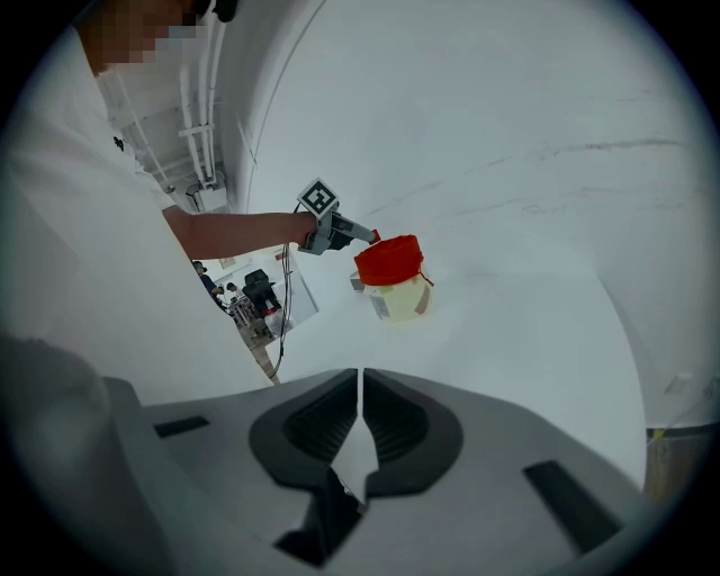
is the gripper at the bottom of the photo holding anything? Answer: no, there's nothing gripped between its black jaws.
For the log: distance between the spot at pixel (252, 279) and the container located at (390, 262)? Answer: Approximately 254.8 cm.
Compute the norm of the vector from the spot at pixel (354, 306) to the spot at pixel (251, 287). Answer: Approximately 229.0 cm.
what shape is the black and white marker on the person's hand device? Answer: square
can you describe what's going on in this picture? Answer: a person in a white t-shirt is standing at a white table, reaching out with a device worn on their hand toward a pale container with red fabric around its top. a grey and black gripper fills the bottom of the view, and there are people and equipment in the background on the left.
